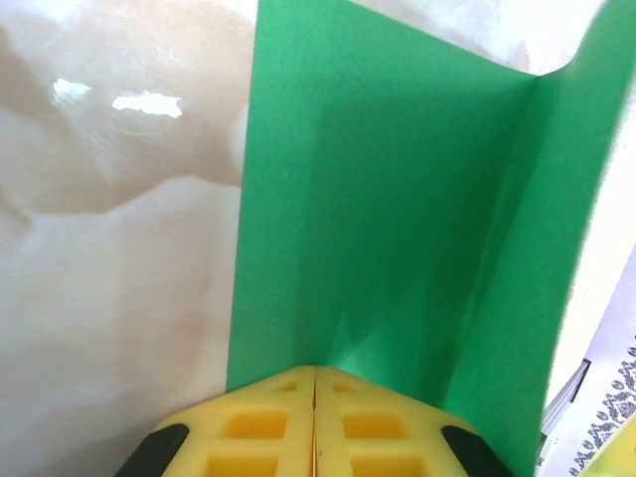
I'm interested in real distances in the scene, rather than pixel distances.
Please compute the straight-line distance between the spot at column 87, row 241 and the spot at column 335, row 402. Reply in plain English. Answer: About 4.9cm apart.
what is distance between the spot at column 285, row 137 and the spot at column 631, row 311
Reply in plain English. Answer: 69.2cm
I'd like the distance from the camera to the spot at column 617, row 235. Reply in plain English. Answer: 35.9cm or so.
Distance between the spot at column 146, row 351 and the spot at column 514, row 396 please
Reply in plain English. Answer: My estimate is 6.1cm.
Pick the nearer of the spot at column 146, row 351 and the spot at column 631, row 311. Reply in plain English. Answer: That would be the spot at column 146, row 351.
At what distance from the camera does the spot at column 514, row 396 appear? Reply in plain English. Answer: Approximately 6.5cm.
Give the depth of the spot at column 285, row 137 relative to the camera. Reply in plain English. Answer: Roughly 6.4cm from the viewpoint.
